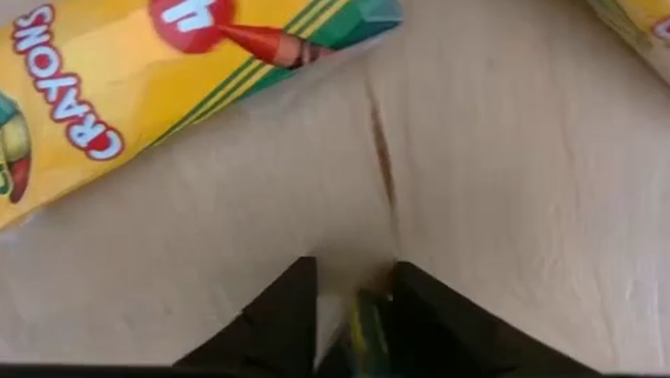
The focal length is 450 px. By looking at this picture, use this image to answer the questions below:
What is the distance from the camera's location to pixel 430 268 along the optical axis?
0.355 feet

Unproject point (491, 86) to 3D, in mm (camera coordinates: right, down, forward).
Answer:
(34, -22, 100)

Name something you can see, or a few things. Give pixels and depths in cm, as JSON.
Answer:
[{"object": "yellow crayon pack", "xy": [356, 348], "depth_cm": 9.4}]

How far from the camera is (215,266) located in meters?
0.102

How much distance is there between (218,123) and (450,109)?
0.167 ft

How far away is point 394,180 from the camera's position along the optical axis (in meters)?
0.103

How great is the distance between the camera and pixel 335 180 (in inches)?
3.98

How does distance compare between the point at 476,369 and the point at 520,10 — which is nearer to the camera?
the point at 476,369

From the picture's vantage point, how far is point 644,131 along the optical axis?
4.20 inches

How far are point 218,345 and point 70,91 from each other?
2.17 inches

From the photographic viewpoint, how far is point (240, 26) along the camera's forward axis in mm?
83

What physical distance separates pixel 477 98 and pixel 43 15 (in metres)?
0.089

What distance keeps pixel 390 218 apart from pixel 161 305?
0.058 metres

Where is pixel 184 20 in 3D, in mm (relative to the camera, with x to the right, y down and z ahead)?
(-28, -31, 81)

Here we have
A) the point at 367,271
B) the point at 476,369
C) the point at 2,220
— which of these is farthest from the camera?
the point at 367,271

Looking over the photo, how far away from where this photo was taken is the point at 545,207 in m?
0.108

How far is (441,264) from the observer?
108 mm

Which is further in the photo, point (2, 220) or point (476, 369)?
point (2, 220)
